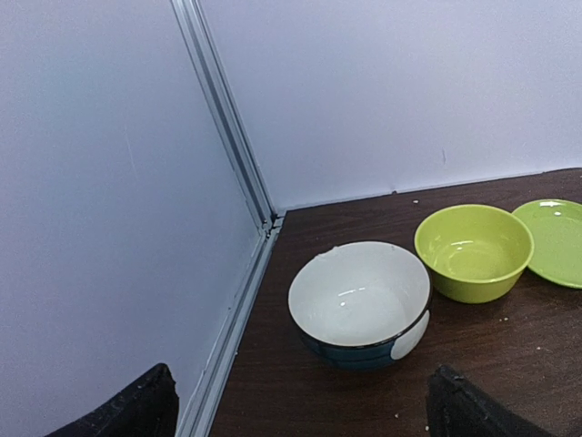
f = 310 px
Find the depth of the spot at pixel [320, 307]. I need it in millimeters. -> 260 mm
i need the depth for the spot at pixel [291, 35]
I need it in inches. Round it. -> 15 in
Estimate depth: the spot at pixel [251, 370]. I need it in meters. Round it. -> 0.26 m
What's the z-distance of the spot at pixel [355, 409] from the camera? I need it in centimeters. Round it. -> 20 cm
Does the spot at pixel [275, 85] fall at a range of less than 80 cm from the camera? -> Yes
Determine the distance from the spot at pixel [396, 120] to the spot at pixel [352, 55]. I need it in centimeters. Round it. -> 12 cm
